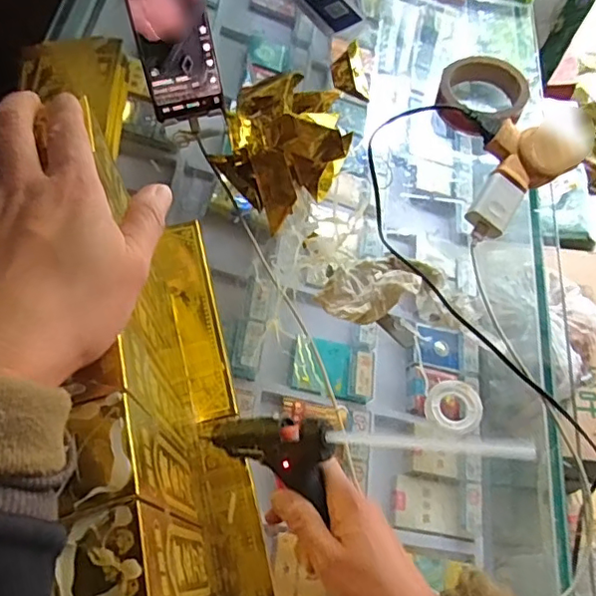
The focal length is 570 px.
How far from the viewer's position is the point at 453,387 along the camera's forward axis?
0.501 metres

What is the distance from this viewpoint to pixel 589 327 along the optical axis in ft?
2.439

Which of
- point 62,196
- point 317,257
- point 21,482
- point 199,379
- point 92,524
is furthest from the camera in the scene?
point 317,257

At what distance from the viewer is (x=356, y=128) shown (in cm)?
84.7

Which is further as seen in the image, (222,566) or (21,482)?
(222,566)

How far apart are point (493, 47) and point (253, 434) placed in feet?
2.157

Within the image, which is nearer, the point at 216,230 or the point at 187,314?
the point at 187,314

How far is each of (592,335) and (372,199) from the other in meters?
0.341

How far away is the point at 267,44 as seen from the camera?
82.4 cm

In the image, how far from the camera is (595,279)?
0.830 m

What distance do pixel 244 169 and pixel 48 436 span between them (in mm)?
433

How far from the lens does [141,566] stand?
205mm

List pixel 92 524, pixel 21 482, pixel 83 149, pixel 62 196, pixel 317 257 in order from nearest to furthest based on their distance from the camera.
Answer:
1. pixel 21 482
2. pixel 92 524
3. pixel 62 196
4. pixel 83 149
5. pixel 317 257

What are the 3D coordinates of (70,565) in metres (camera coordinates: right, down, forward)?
(-0.082, 0.096, 0.204)

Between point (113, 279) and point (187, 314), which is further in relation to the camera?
point (187, 314)

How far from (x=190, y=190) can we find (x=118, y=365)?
0.491m

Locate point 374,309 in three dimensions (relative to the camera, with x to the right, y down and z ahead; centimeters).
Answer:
(7.0, 1.1, 52.1)

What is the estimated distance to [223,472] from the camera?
44.9cm

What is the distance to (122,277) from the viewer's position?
0.769 ft

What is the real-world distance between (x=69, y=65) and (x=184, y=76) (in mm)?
168

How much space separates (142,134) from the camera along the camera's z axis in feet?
2.292

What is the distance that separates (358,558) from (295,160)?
391mm

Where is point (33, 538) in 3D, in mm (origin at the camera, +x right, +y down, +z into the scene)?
(-80, 73, 171)
